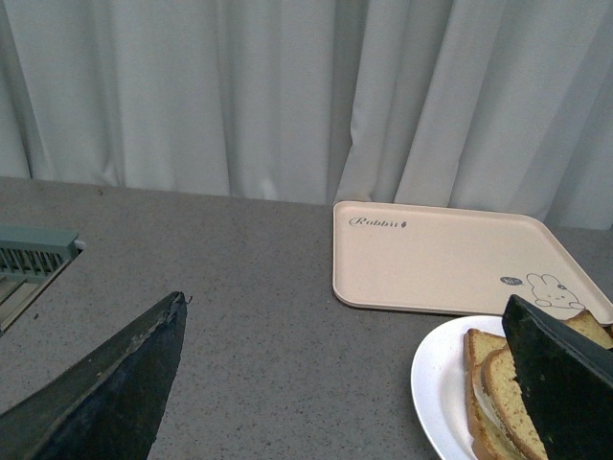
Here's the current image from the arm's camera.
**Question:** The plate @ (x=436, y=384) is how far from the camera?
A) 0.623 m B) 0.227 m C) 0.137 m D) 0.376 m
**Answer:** D) 0.376 m

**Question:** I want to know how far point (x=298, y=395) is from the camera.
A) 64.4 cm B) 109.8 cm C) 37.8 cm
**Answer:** C) 37.8 cm

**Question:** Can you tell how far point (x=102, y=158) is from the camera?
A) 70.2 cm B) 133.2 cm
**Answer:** A) 70.2 cm

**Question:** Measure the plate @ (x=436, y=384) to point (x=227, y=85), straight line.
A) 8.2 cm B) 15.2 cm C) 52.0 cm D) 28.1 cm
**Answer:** C) 52.0 cm

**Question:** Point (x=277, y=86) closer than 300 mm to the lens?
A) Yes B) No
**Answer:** B) No

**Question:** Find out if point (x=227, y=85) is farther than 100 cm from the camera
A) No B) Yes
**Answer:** A) No

